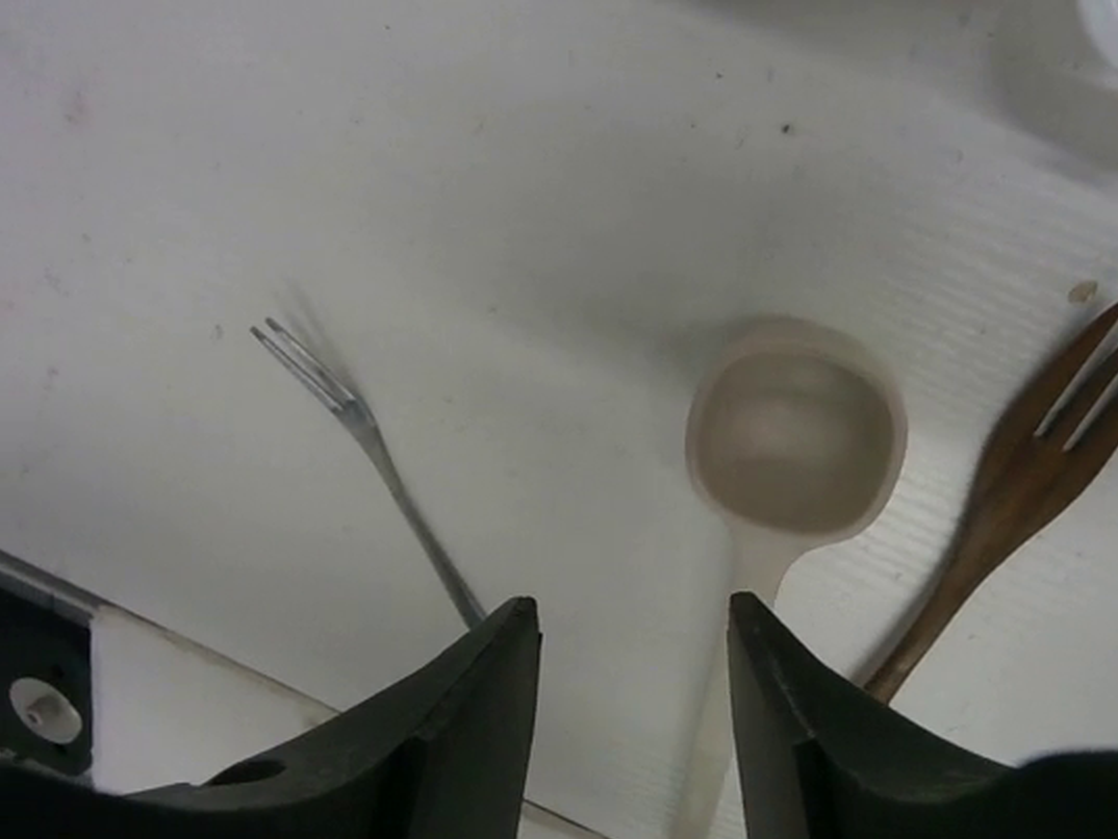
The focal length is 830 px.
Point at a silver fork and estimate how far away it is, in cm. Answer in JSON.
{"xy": [327, 386], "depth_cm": 22.6}
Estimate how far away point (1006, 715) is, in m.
0.21
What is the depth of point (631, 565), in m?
0.23
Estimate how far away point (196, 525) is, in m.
0.26
